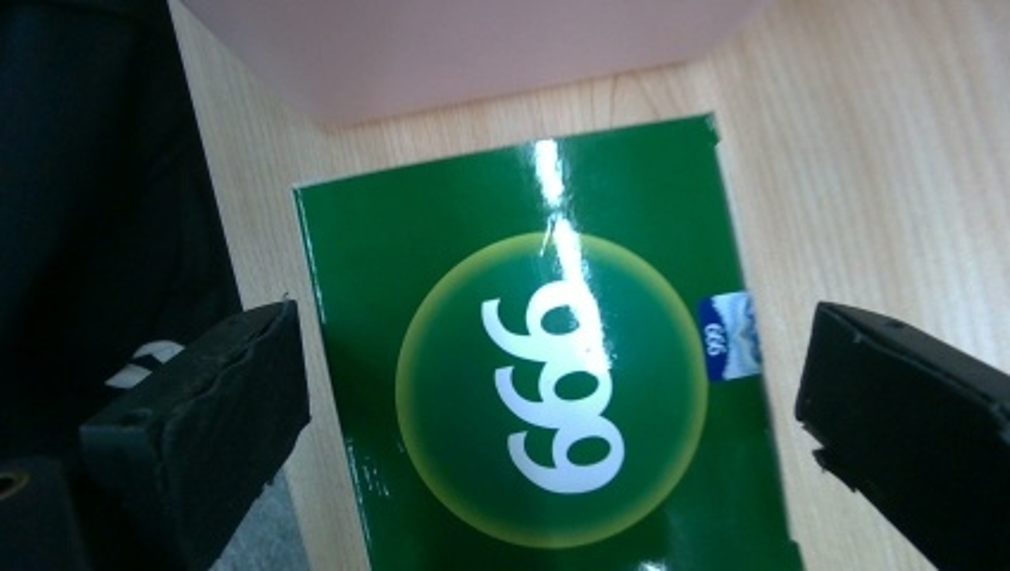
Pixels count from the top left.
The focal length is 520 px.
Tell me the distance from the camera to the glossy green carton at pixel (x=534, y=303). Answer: around 0.090 m
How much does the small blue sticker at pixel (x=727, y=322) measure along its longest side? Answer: around 0.014 m
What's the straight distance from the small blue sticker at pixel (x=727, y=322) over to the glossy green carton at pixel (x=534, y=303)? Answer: around 0.035 m
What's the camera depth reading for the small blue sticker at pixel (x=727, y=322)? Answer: around 0.092 m
